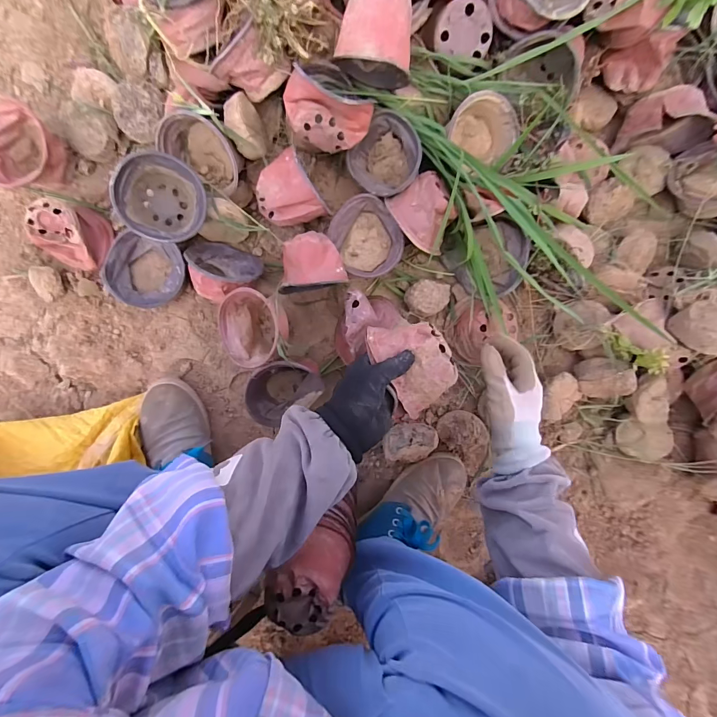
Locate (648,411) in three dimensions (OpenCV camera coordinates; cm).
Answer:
(41.4, 7.5, 52.7)

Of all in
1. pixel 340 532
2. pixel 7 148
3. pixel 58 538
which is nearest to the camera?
pixel 58 538

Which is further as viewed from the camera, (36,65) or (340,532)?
(36,65)

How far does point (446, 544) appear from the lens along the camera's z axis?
593 mm

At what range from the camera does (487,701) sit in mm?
177

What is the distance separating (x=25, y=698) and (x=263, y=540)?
0.480 ft

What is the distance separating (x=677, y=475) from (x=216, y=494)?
0.695 meters

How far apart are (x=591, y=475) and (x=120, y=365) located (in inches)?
29.82

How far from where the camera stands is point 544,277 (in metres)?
0.535

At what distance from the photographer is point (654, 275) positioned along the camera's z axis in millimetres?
550

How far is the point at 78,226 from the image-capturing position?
18.85 inches

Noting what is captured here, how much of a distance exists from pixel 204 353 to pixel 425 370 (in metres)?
0.345

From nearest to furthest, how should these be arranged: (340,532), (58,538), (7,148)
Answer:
(58,538)
(340,532)
(7,148)

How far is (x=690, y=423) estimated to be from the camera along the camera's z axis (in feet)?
1.909

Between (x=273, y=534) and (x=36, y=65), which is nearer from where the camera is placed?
(x=273, y=534)

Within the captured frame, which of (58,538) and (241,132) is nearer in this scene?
(58,538)

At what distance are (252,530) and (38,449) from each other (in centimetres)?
44.8

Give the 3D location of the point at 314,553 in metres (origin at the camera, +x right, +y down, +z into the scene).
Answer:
(-0.046, 0.203, 0.373)

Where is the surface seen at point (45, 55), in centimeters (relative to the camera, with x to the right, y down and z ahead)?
(-46.3, -44.7, 51.5)

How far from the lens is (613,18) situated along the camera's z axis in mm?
438

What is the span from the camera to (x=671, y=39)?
17.44 inches

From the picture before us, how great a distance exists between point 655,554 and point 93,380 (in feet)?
3.117

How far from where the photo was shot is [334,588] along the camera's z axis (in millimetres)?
368
